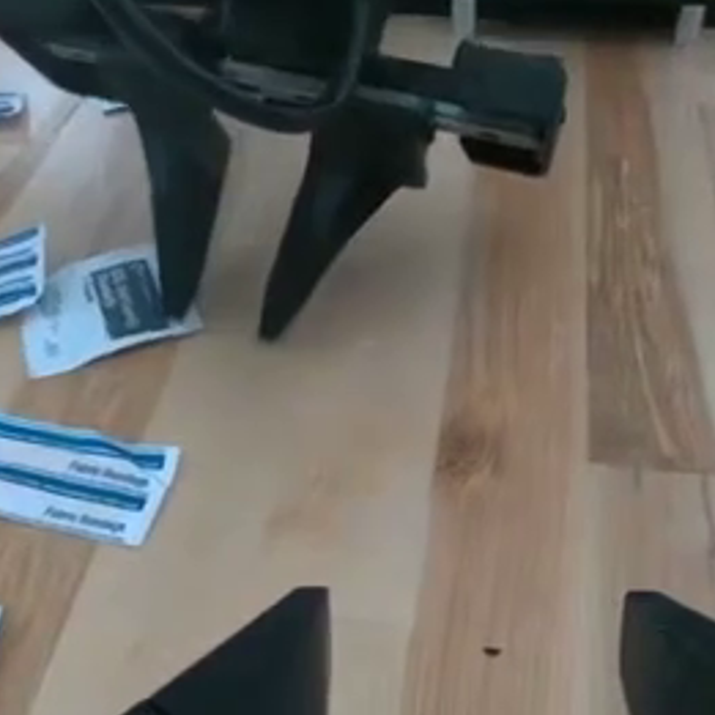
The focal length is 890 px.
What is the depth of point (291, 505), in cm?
24.9
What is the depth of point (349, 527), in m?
0.24
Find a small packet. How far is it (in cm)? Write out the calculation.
Pixel: (97, 316)
Opposite edges: (22, 332), (158, 290)
Apparent size = sqrt((158 - 22)^2 + (332 - 290)^2) = 142 px
True size: about 4.7 cm
Depth = focal length * true size / apparent size = 890 * 4.7 / 142 = 29.5 cm
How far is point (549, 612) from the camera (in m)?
0.23
